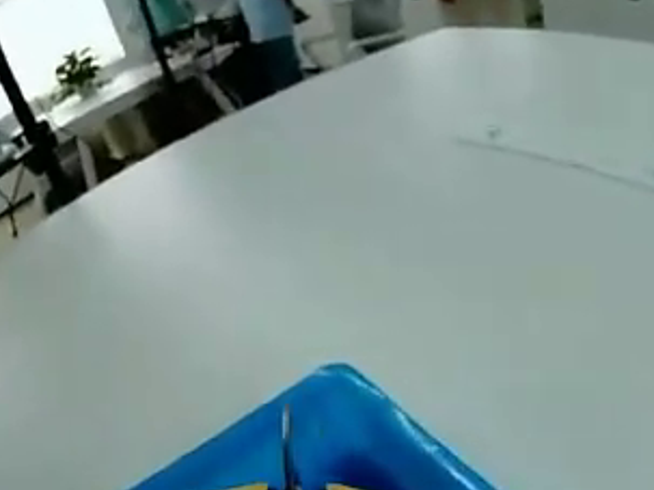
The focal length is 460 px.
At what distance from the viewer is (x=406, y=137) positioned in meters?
0.478

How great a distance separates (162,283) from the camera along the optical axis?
1.171 ft

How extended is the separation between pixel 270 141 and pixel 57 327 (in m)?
0.352

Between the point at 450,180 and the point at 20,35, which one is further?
the point at 20,35

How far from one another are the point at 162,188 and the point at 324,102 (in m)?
0.278

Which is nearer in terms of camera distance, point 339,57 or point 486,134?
point 486,134

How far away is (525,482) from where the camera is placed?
158 mm

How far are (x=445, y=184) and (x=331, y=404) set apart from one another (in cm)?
25.3

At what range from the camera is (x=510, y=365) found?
0.210 meters

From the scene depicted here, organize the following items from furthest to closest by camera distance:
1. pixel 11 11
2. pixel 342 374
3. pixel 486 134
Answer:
1. pixel 11 11
2. pixel 486 134
3. pixel 342 374

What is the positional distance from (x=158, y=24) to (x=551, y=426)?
5.951 ft

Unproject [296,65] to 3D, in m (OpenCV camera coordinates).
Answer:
(-0.136, -0.874, 2.099)

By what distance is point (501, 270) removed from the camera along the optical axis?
0.881 ft

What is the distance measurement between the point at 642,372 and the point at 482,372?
8.5 cm

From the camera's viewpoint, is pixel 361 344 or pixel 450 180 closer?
pixel 361 344

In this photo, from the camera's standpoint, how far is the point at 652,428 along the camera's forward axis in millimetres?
155

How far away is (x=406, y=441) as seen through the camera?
13.8 cm

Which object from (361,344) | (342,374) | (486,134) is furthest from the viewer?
(486,134)

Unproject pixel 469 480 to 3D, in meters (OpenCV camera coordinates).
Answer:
(0.043, 0.068, 0.116)

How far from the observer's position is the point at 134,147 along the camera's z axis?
2.574 m

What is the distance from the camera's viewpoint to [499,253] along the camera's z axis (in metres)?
0.283

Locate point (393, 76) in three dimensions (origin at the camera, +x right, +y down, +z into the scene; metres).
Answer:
(0.112, -0.276, 0.709)

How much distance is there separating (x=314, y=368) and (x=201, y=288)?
0.133 metres
